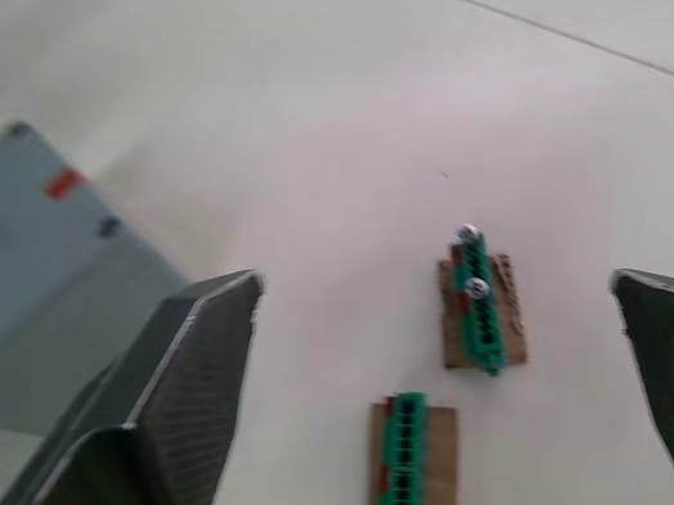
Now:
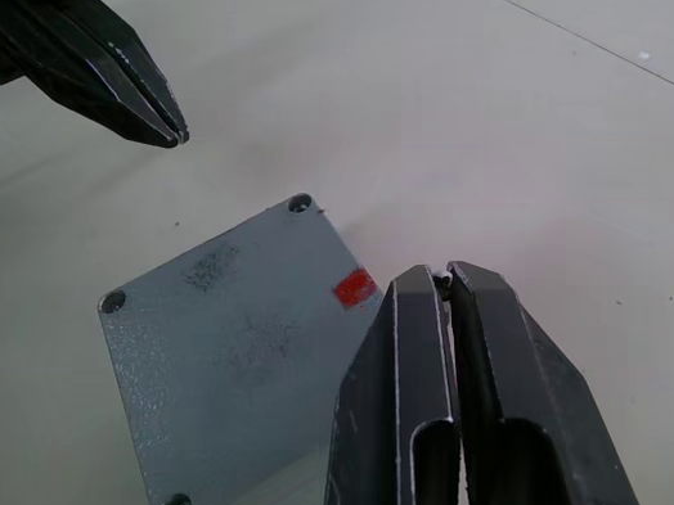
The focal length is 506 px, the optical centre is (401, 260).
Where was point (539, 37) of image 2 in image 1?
out of view
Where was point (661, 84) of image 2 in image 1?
out of view
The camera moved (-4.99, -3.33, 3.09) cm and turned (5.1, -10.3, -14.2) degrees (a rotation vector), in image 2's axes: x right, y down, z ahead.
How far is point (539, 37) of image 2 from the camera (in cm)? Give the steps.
Match in image 1: out of view, so can't triangulate
Estimated depth ≈ 28.8 cm
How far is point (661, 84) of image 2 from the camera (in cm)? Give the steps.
Match in image 1: out of view, so can't triangulate
Estimated depth ≈ 25.0 cm
